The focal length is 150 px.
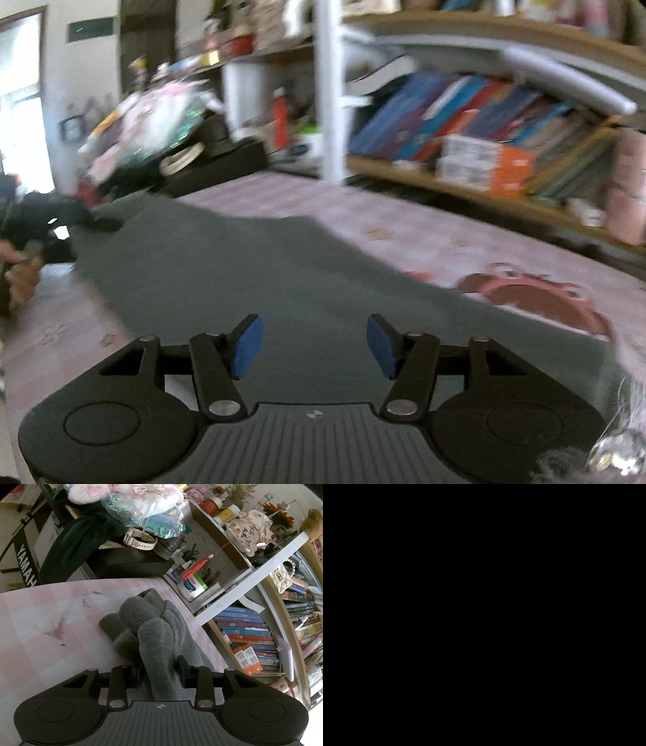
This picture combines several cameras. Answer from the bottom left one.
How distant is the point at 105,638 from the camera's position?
15.0cm

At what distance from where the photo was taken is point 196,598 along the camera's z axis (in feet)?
1.918

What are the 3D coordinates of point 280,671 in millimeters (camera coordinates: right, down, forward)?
(588, 240, 548)

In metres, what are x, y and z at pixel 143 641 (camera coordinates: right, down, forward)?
(-0.013, 0.013, 0.106)

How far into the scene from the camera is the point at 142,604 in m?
0.134

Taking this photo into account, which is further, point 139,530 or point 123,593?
point 139,530

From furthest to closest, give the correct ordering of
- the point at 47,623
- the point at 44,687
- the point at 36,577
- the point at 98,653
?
the point at 36,577 > the point at 98,653 > the point at 47,623 > the point at 44,687

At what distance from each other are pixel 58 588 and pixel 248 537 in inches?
21.49

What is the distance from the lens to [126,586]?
26.1 centimetres

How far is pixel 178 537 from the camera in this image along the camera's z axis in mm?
379

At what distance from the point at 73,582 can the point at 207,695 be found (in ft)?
0.579

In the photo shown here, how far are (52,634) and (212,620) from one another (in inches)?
22.15

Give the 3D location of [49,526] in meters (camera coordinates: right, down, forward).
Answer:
(-0.772, -0.667, 0.653)

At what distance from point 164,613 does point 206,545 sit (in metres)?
0.724

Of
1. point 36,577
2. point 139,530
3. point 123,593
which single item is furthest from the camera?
point 36,577

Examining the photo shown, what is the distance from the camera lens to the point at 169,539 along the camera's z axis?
1.243 ft

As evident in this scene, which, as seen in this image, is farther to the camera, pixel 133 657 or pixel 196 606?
pixel 196 606

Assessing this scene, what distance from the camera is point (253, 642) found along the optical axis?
0.564m

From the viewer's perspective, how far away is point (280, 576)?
409mm

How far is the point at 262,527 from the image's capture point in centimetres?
35.8

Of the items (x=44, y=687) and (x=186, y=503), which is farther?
(x=186, y=503)

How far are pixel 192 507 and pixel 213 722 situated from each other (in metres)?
0.733

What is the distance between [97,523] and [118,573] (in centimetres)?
11.5
